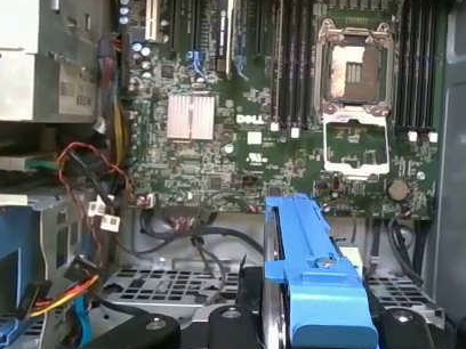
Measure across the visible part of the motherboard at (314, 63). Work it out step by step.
Physical size ≈ 31.4 cm
Edges: (125, 57), (441, 68)
Size in the image = √((441 − 125)² + (68 − 57)²) = 316 px
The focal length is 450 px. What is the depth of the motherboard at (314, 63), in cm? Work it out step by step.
Distance = focal length × physical size ÷ size in the image = 450 × 31.4 ÷ 316 = 44.7 cm
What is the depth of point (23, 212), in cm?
34.6
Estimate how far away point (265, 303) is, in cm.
11.5
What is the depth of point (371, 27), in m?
0.449
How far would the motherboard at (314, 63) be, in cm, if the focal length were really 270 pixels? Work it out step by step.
Distance = focal length × physical size ÷ size in the image = 270 × 31.4 ÷ 316 = 26.8 cm
